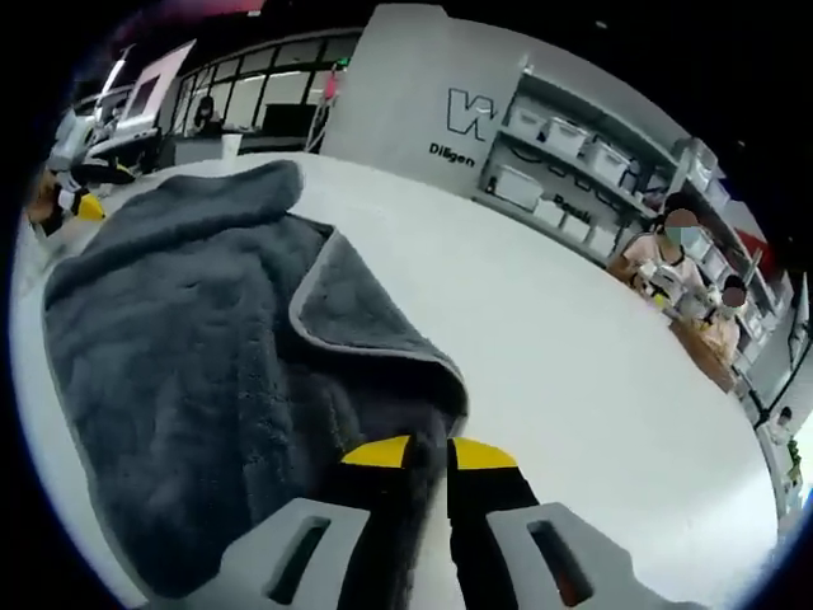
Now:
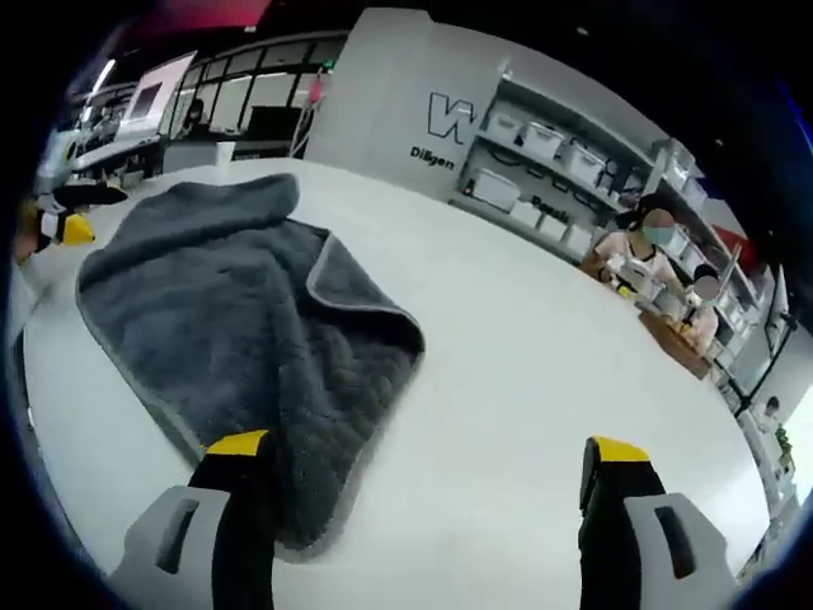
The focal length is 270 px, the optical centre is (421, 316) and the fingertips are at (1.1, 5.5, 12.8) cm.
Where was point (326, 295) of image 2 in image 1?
[318, 326]
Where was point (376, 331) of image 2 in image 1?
[395, 382]
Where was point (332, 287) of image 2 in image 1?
[329, 309]
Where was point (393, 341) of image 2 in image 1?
[421, 397]
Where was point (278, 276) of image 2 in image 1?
[259, 291]
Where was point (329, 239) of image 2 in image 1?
[333, 237]
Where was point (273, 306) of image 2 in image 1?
[242, 346]
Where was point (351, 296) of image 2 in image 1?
[357, 324]
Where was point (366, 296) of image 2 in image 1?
[381, 323]
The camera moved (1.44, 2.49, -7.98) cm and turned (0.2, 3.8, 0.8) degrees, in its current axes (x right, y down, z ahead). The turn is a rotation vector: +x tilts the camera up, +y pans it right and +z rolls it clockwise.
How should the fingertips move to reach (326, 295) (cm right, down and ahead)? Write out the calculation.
Match in image 1: (318, 326)
Lens distortion: small
Corrected for the turn = (318, 326) rotated by (-0.2, -3.8, -0.8) degrees = (297, 329)
Shift in y = 329 − 295 = 34 px
Pixels from centre = 329 − 316 = 13 px
Depth = (focal length × move down − pixels from centre × move ahead) ÷ shift = (270 × 2.49 − 13 × (-7.98)) ÷ 34 = (672.3 − (-103.74)) ÷ 34 = 776.04 ÷ 34 = 22.8 cm
Right of the camera ≈ -8.3 cm
Down from the camera ≈ -1.9 cm
Offset = (right, down, depth) − fingertips = (-8.3, -1.9, 22.8) − (1.1, 5.5, 12.8) = (-9.4, -7.4, 10.0) cm
Would the fingertips close on that exact spot? no
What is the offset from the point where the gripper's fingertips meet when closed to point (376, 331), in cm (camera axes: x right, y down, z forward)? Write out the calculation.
Match in image 1: (395, 382)
Lens distortion: small
Corrected for the turn = (395, 382) rotated by (-0.2, -3.8, -0.8) degrees = (378, 384)
Shift in y = 384 − 331 = 53 px
Pixels from centre = 384 − 316 = 68 px
Depth = (focal length × move down − pixels from centre × move ahead) ÷ shift = (270 × 2.49 − 68 × (-7.98)) ÷ 53 = (672.3 − (-542.64)) ÷ 53 = 1214.94 ÷ 53 = 22.9 cm
Right of the camera = (x − centre x) × depth ÷ focal length = (376 − 421) × 22.9 ÷ 270 = -3.8 cm
Down from the camera = (y − centre y) × depth ÷ focal length = (331 − 316) × 22.9 ÷ 270 = 1.3 cm
Offset = (right, down, depth) − fingertips = (-3.8, 1.3, 22.9) − (1.1, 5.5, 12.8) = (-4.9, -4.2, 10.1) cm
Would the fingertips close on that exact spot? no
